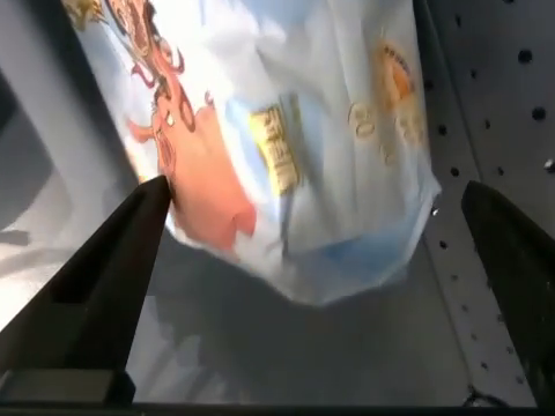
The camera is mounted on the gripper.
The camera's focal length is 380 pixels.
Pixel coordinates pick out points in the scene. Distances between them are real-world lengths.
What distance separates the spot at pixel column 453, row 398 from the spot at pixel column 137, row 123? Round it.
~12 inches.
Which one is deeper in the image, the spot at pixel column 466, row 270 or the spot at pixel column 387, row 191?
The spot at pixel column 466, row 270.
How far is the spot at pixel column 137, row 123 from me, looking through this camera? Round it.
~5 inches.
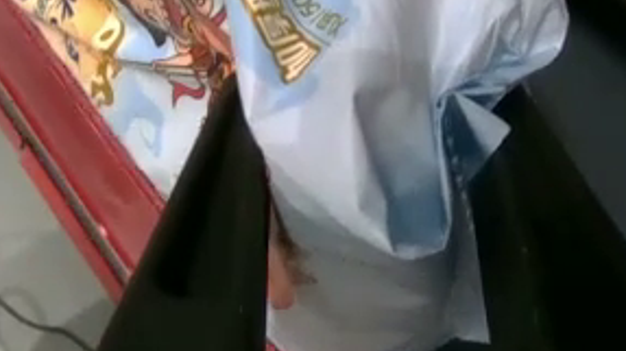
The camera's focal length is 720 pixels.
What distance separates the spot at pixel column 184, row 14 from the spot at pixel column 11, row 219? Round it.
~49 inches.
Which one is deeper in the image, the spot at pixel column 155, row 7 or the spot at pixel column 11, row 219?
The spot at pixel column 11, row 219.
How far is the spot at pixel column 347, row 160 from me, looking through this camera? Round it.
~4 inches.
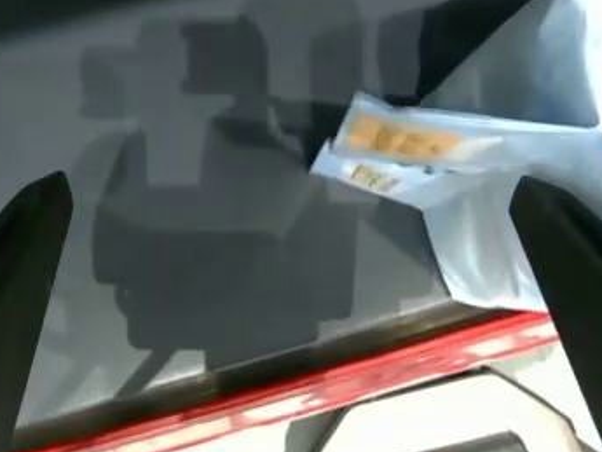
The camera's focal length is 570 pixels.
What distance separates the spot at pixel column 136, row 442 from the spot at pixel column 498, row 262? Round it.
~5 inches.
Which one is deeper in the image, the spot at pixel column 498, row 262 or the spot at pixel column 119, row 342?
The spot at pixel column 119, row 342.
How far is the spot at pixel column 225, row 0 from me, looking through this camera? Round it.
~9 inches.
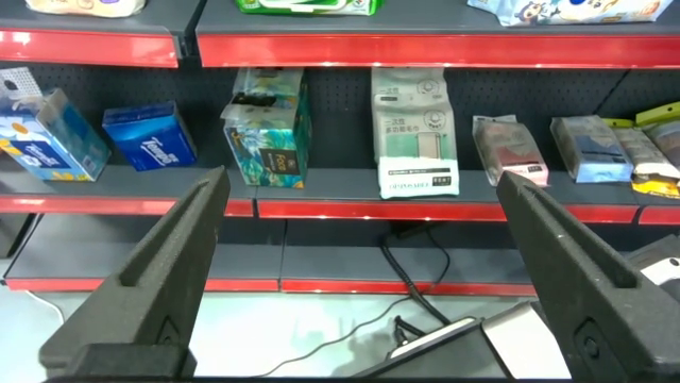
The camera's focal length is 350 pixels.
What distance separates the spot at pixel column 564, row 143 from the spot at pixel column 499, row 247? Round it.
~17 inches.
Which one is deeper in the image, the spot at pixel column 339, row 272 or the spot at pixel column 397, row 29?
The spot at pixel column 339, row 272.
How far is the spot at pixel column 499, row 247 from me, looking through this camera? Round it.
~46 inches.
